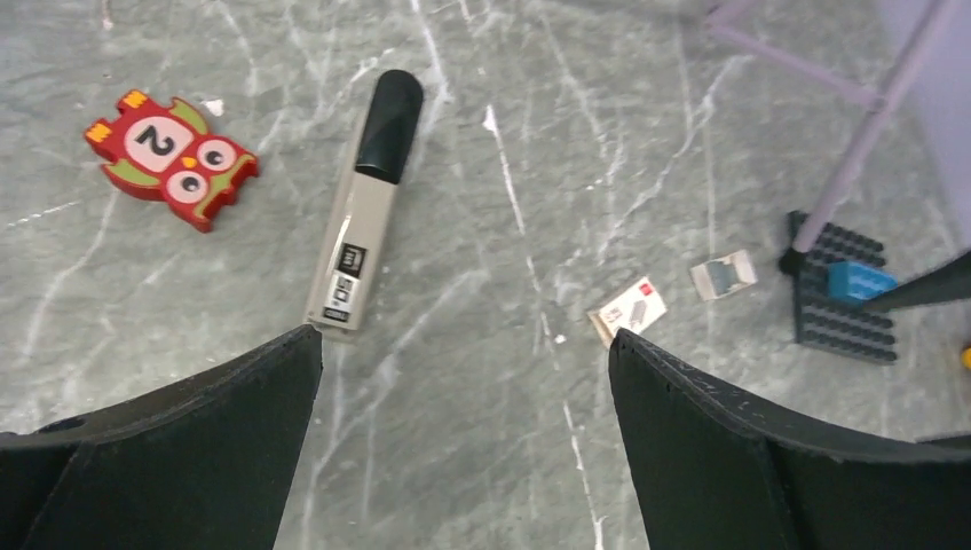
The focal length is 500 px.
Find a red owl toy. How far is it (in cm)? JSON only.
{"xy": [176, 165], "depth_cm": 25.4}
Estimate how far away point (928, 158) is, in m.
0.604
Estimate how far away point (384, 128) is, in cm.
26.1
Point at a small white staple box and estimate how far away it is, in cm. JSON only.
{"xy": [636, 308], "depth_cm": 35.2}
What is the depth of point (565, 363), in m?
0.340
